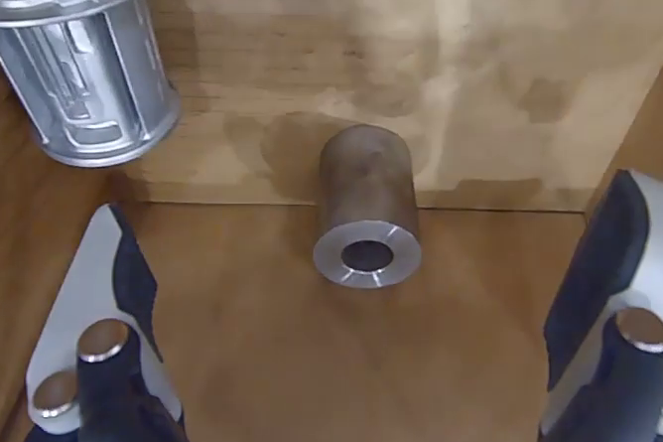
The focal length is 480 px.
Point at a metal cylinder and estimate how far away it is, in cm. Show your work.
Location: (372, 166)
Endpoints: (367, 125), (367, 287)
Apparent size = 287 - 125 = 162 px
True size ≈ 7.4 cm
Depth = focal length * true size / apparent size = 480 * 7.4 / 162 = 21.9 cm
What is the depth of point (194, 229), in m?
0.251
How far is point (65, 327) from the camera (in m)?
0.091
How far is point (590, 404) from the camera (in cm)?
7.2
